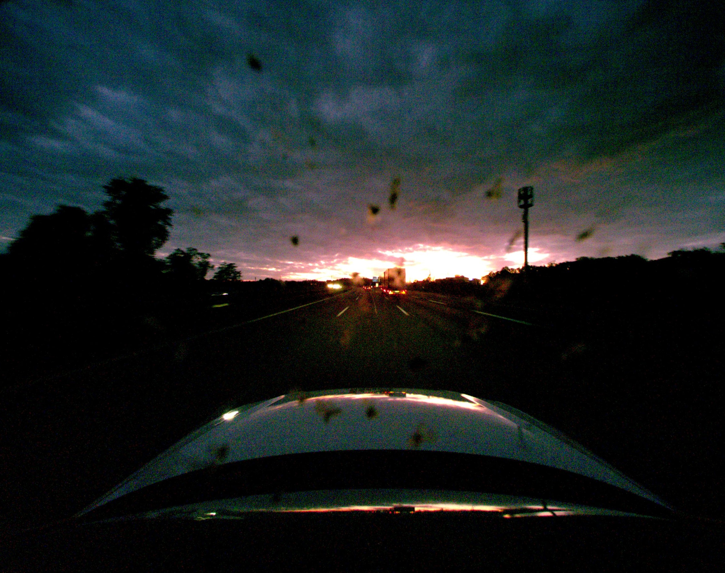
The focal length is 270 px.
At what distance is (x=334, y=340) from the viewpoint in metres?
7.75

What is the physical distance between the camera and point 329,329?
9797 millimetres

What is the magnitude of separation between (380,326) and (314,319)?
399 cm

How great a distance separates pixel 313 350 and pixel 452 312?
997 cm

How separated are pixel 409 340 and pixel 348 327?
3.33 meters

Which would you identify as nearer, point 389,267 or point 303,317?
point 303,317

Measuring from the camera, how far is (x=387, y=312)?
611 inches

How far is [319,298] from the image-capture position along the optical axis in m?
34.6

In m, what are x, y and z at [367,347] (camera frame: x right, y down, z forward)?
(0.01, 1.54, 6.80)

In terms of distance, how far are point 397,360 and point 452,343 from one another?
2113 millimetres

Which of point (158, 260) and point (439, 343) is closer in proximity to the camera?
point (439, 343)

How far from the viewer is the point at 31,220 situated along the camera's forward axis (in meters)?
56.8

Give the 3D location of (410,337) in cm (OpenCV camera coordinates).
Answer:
(125, 152, 795)

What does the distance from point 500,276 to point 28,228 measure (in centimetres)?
9899

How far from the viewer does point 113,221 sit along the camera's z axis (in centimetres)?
5797

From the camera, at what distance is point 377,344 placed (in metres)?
6.97

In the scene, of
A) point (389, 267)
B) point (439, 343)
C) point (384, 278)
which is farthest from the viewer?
point (384, 278)

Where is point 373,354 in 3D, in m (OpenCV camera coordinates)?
(0.14, 1.53, 6.07)

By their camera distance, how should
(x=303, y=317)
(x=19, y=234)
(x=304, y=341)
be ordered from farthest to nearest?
(x=19, y=234) > (x=303, y=317) > (x=304, y=341)

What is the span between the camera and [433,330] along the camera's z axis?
29.9 ft

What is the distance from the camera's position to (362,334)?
28.4 ft

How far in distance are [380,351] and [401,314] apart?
8006 millimetres

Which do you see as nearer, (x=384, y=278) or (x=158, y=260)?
(x=384, y=278)
